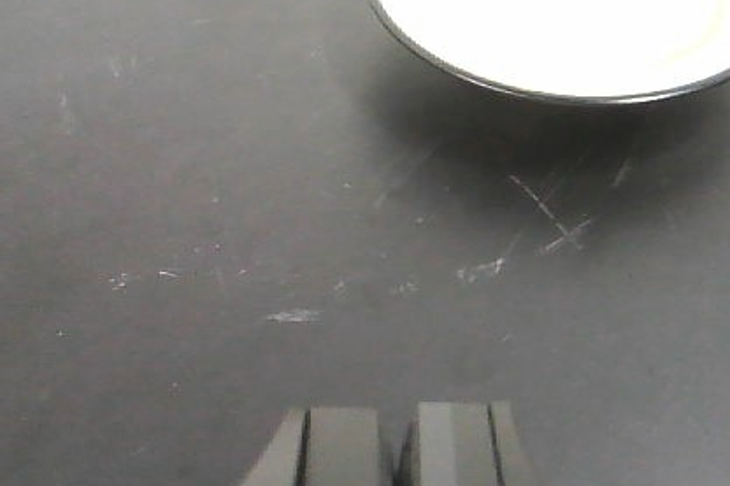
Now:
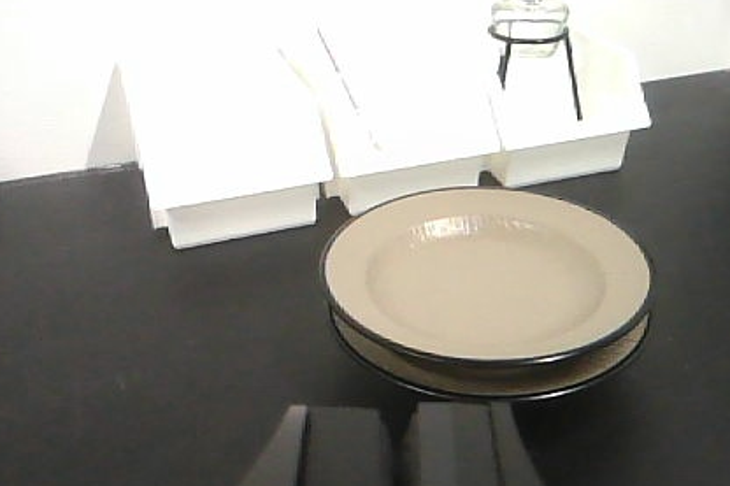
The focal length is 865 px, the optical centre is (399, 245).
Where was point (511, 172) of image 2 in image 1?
out of view
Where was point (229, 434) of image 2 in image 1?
[247, 151]
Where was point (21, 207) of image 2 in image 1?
out of view
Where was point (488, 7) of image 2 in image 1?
out of view
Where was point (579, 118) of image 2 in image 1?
out of view
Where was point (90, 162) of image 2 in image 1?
out of view
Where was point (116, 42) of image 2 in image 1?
out of view
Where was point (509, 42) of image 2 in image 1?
out of view
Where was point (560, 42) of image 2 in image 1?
out of view
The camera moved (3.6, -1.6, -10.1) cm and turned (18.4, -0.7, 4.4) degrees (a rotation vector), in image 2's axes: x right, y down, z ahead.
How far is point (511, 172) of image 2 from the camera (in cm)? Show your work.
Match in image 1: out of view, so can't triangulate
Depth ≈ 83.4 cm
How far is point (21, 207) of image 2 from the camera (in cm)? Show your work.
Match in image 1: out of view, so can't triangulate
Depth ≈ 80.4 cm
